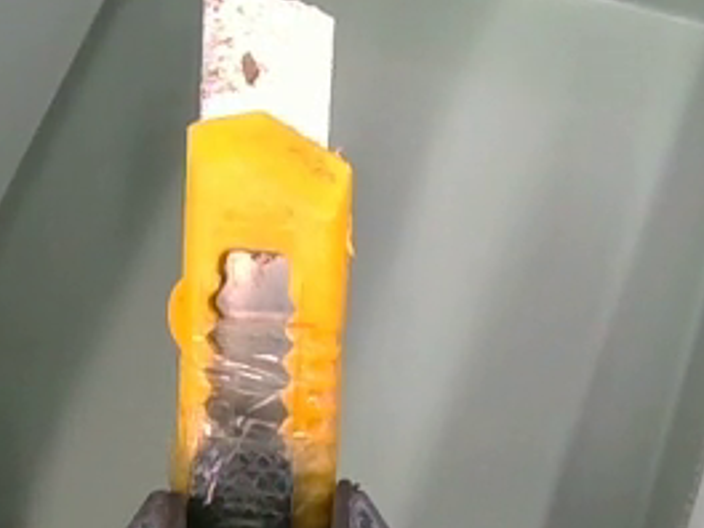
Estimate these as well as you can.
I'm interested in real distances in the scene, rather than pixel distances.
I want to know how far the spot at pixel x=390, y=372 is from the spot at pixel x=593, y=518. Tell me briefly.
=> That's roughly 1.9 inches.
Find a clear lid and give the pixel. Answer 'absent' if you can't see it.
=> absent
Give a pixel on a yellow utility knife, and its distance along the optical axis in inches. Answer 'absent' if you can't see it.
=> x=254, y=396, 5.2 inches
